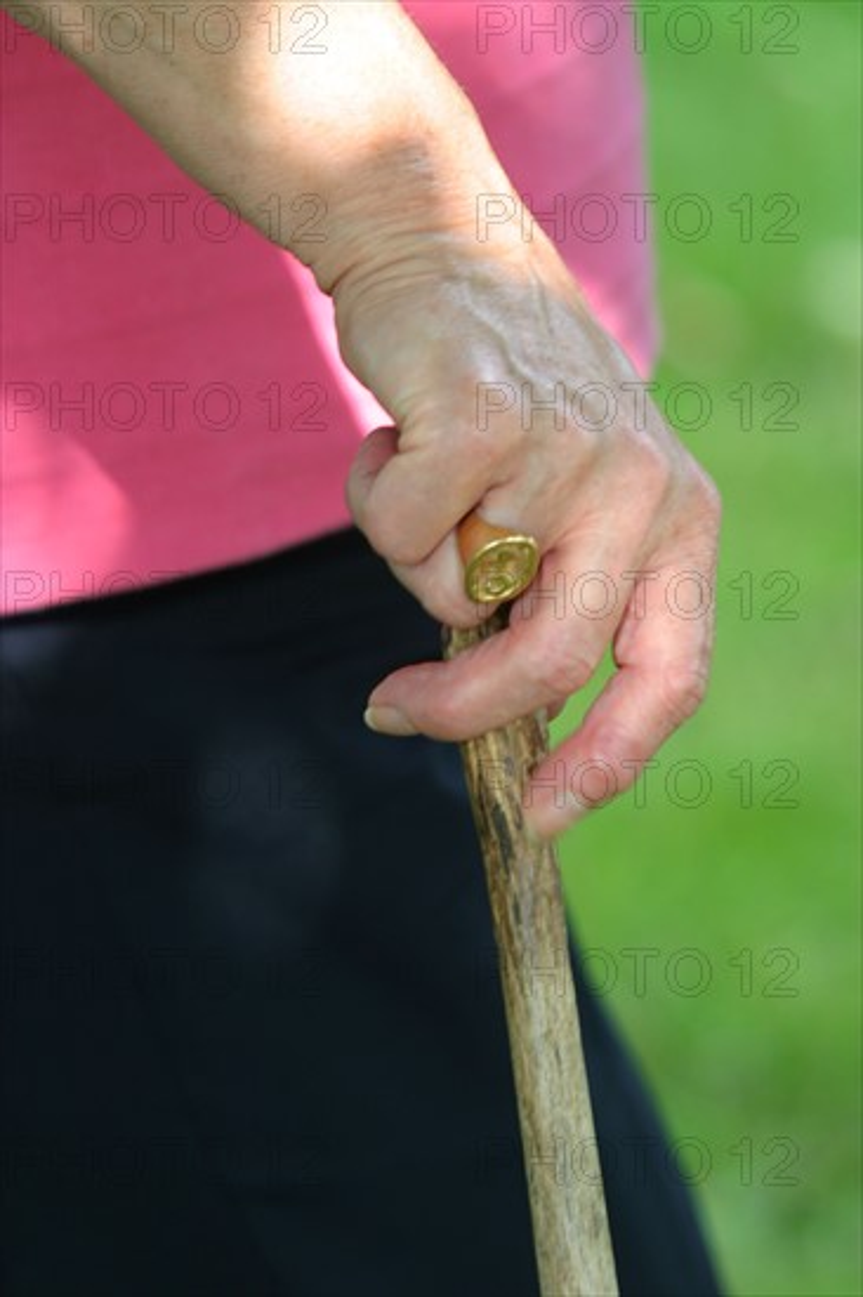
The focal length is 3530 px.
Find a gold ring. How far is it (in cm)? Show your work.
Location: (496, 560)
Endpoints: (463, 519), (519, 593)
Apparent span = √((519 - 463)² + (593 - 519)²) = 93 px
Actual span ≈ 1.8 cm
Distance from the camera = focal length · actual span / apparent span = 3530 · 1.8 / 93 = 68.3 cm
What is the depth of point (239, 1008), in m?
0.821
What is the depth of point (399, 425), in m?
0.681
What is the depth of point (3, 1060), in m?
0.827
